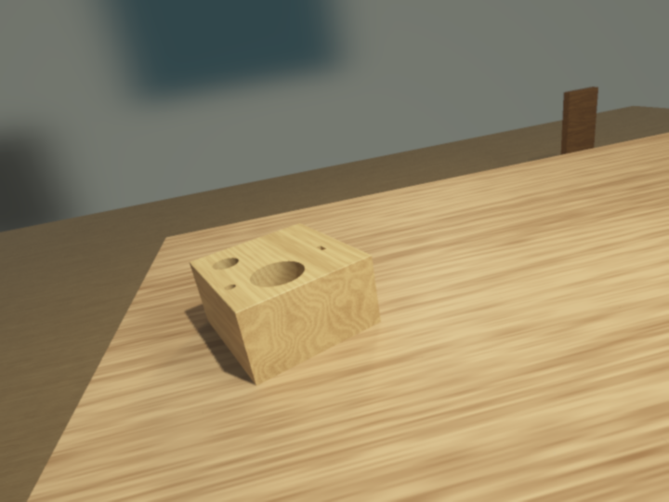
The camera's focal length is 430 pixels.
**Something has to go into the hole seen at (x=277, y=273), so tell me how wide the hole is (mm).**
45

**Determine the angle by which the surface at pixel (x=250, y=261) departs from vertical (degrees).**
90

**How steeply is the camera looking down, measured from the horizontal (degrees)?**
23

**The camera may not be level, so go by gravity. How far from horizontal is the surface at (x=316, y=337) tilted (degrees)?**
90

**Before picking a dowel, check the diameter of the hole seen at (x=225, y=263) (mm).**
24

